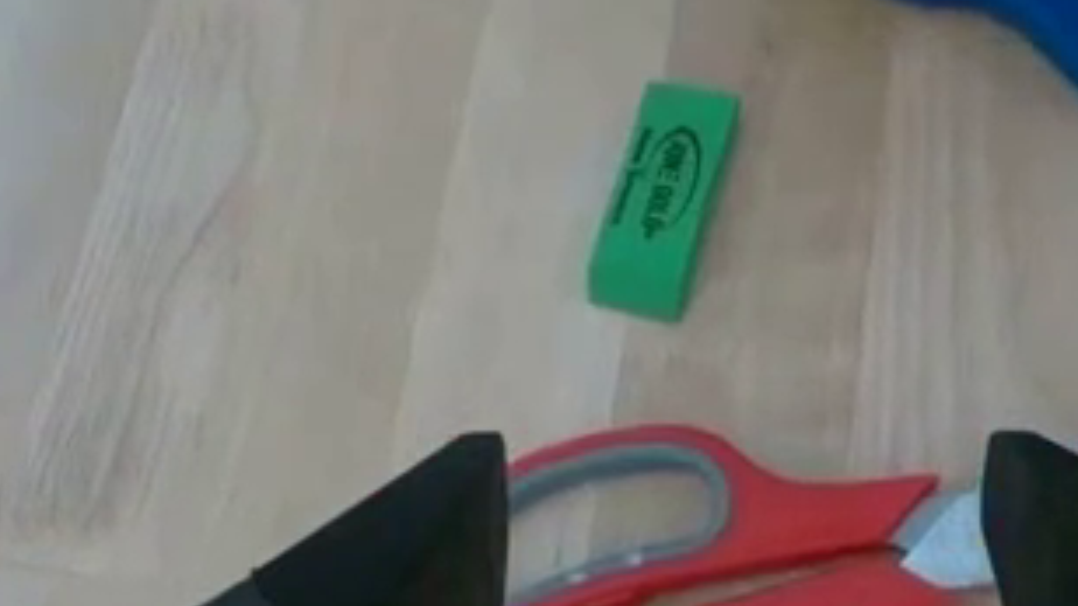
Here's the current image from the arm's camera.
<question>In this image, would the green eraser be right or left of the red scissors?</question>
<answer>left</answer>
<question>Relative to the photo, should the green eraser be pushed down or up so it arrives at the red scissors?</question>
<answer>down</answer>
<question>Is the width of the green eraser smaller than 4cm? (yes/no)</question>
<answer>yes</answer>
